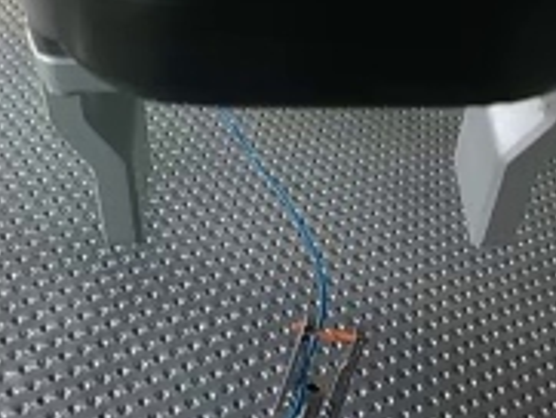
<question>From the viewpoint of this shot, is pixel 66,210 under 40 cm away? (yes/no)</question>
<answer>No.</answer>
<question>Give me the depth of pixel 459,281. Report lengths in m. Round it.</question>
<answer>Roughly 0.78 m from the viewpoint.</answer>
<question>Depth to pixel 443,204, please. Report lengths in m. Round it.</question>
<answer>That's 0.87 m.</answer>
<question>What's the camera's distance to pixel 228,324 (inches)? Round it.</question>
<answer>Close to 27 in.</answer>
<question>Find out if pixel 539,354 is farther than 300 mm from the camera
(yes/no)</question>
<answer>Yes.</answer>
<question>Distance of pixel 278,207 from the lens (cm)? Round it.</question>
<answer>Approximately 81 cm.</answer>
